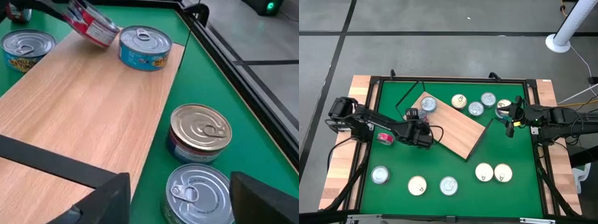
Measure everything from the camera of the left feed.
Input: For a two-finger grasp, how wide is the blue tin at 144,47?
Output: The blue tin at 144,47: about 7.8 centimetres.
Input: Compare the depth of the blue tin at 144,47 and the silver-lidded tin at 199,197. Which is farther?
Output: It's the blue tin.
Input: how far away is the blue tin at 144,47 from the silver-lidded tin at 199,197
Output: My estimate is 24.1 centimetres.
